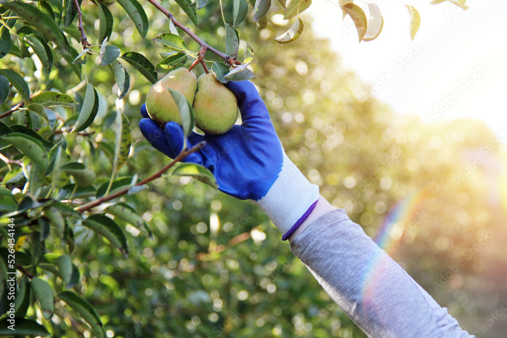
grip width for the green pear near (214, 106): 5 centimeters
grip width for the white knit glove cuff: 8 centimeters
grip width for the blue rubber glove: 9 centimeters
the pair of pears size along longest axis: 9 centimeters
